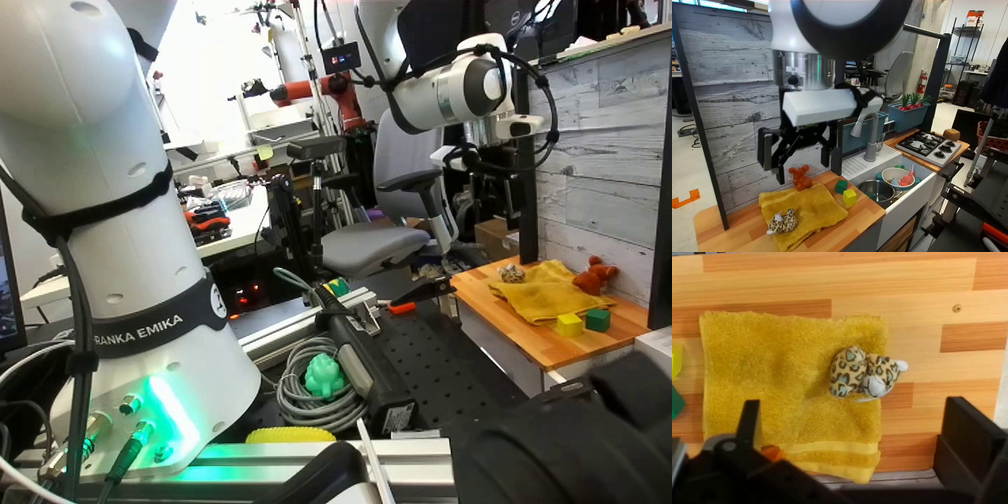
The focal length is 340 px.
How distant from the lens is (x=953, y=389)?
36.0cm

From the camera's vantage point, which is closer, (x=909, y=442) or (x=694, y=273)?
(x=694, y=273)

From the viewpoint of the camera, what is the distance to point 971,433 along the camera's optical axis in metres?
0.135

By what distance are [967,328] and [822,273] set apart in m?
0.149

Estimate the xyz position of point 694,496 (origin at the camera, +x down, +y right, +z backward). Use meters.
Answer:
(0.036, -0.044, -0.097)

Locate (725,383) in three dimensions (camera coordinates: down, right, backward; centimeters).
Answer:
(0.5, -11.6, -33.0)

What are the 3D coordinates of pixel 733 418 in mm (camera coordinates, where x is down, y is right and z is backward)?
(42, -111, -339)

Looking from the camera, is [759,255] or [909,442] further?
[909,442]

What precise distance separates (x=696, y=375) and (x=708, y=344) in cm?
3.8

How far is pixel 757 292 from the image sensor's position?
0.305 m

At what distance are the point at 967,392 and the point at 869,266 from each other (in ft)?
0.535

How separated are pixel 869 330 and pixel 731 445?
0.238 m

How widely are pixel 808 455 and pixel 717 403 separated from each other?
0.110m

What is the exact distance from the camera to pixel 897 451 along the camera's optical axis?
0.384 m

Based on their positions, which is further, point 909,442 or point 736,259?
point 909,442

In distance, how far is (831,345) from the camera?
1.068 feet

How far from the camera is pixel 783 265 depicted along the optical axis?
299 millimetres

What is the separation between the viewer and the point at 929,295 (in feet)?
1.067

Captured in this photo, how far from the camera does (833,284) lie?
1.024 ft

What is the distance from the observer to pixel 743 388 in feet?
1.089
